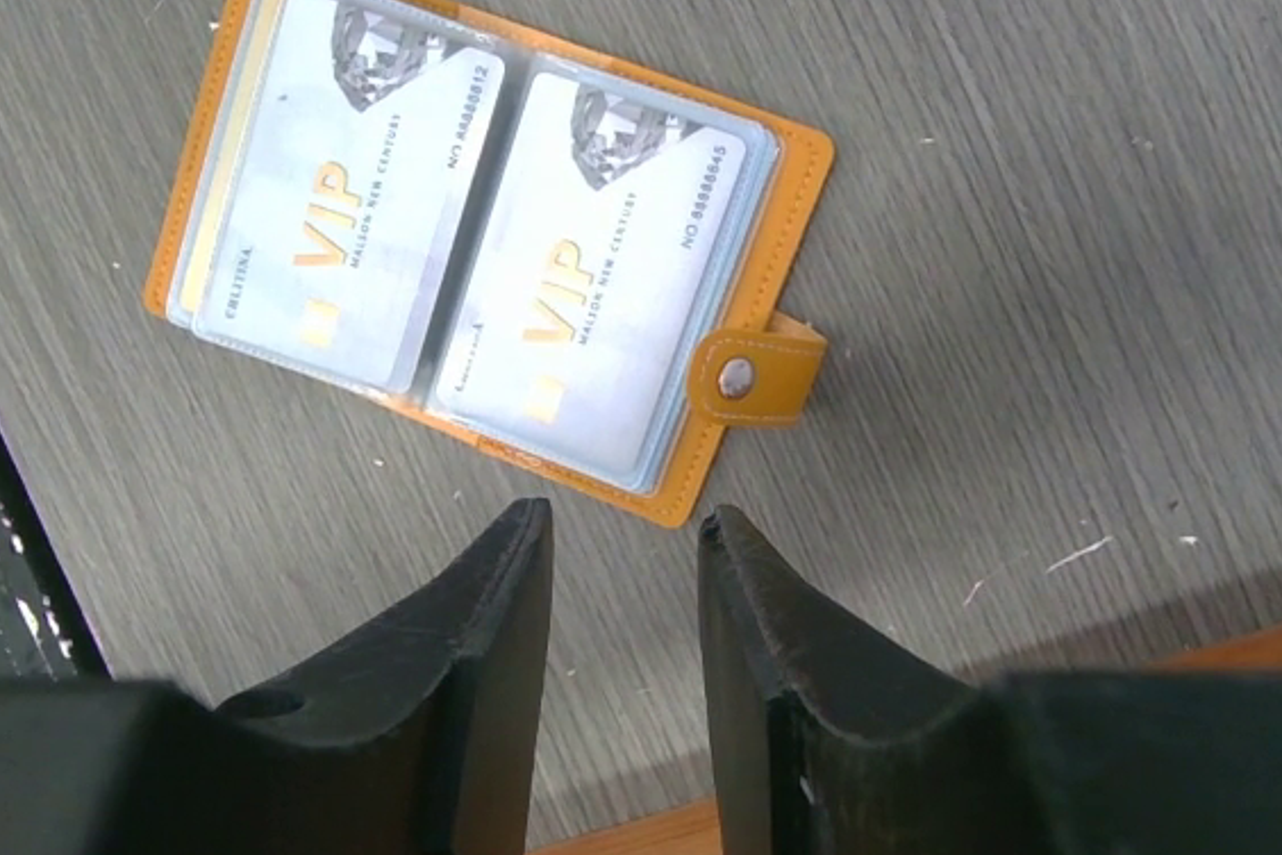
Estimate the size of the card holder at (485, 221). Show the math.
True size: about 17.2 cm
Opposite edges: (191, 129), (822, 356)
Apparent size = sqrt((822 - 191)^2 + (356 - 129)^2) = 671 px
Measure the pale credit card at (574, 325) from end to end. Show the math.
True size: about 8.9 cm
Opposite edges: (534, 451), (649, 96)
Apparent size = sqrt((649 - 534)^2 + (451 - 96)^2) = 373 px
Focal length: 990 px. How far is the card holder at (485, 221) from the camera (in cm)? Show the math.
Distance = focal length * true size / apparent size = 990 * 17.2 / 671 = 25.4 cm
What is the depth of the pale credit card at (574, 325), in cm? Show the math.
Distance = focal length * true size / apparent size = 990 * 8.9 / 373 = 23.6 cm
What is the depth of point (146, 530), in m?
0.281
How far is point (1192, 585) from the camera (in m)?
0.233
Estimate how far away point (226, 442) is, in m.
0.273
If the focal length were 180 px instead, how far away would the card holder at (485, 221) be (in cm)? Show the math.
Distance = focal length * true size / apparent size = 180 * 17.2 / 671 = 4.6 cm
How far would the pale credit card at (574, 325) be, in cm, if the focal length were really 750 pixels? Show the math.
Distance = focal length * true size / apparent size = 750 * 8.9 / 373 = 17.9 cm
